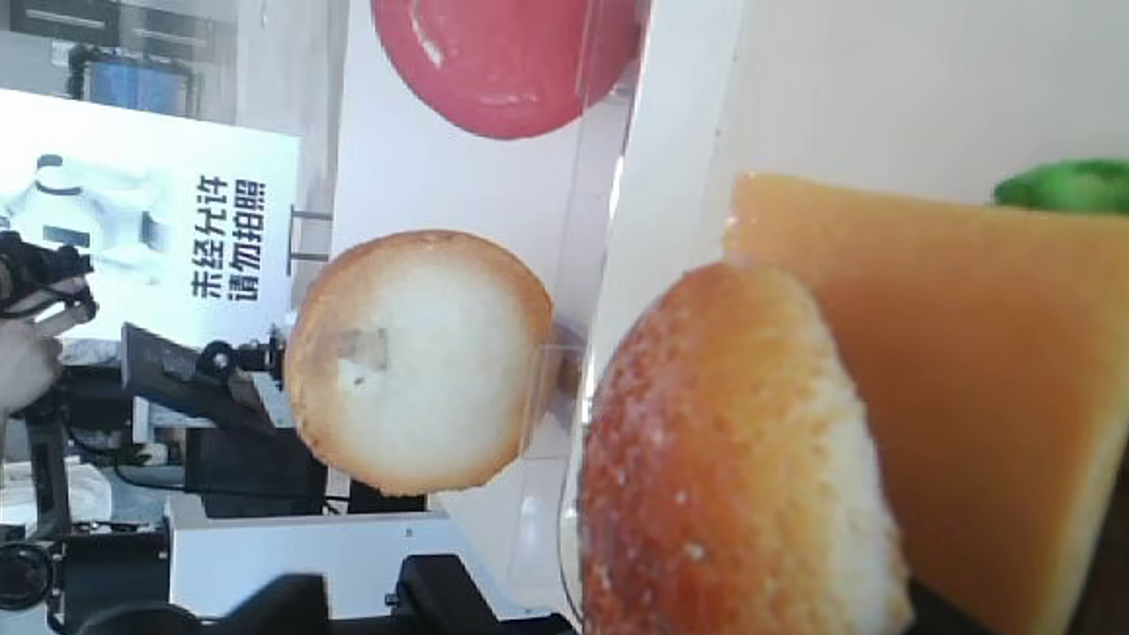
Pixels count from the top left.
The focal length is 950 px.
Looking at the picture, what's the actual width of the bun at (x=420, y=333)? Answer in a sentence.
The bun at (x=420, y=333) has a width of 0.082m.
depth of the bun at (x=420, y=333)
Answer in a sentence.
In this image, the depth of the bun at (x=420, y=333) is roughly 0.317m.
